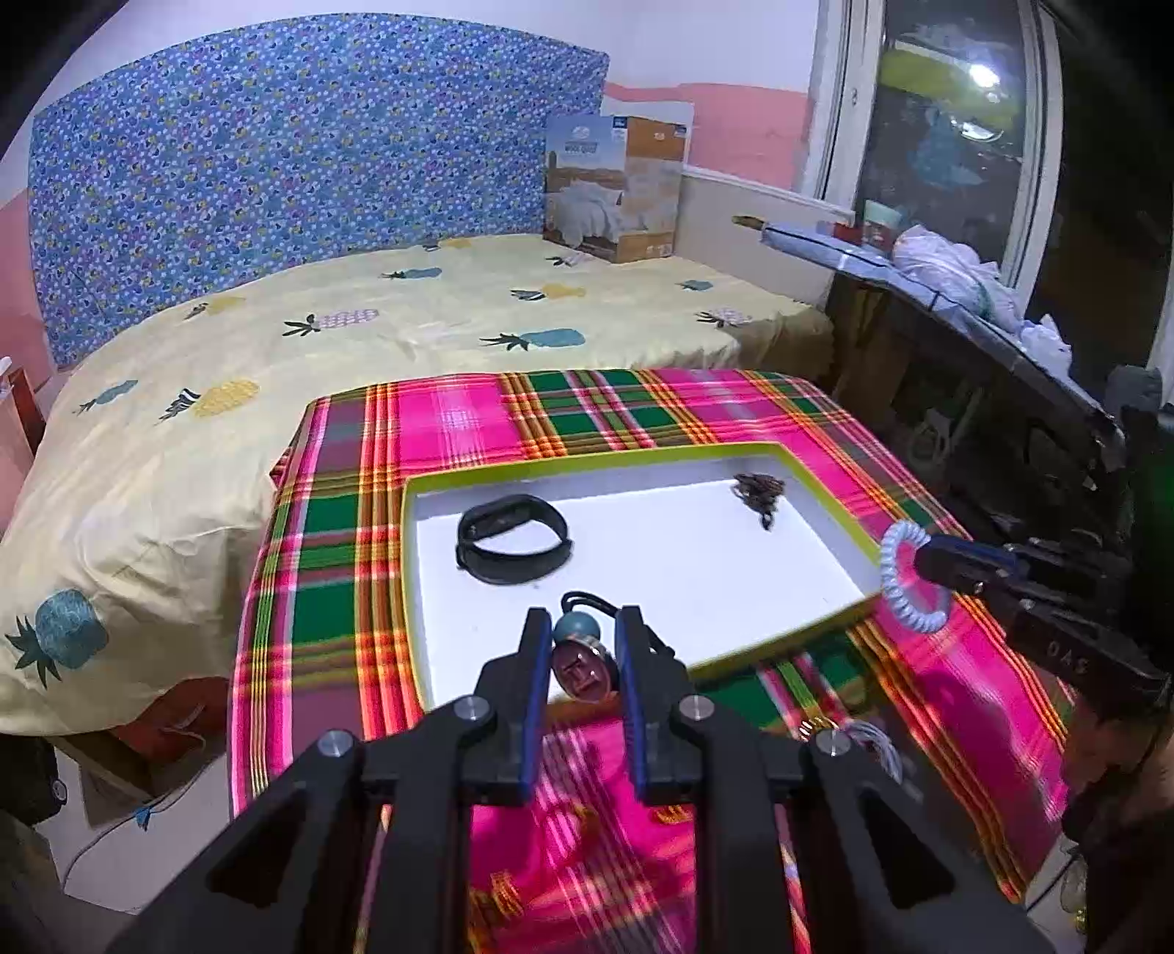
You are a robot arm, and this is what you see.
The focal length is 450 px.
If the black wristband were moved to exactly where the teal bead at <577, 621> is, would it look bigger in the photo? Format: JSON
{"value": "yes"}
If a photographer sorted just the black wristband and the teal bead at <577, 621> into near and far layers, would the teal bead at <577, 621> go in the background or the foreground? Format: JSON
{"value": "the foreground"}
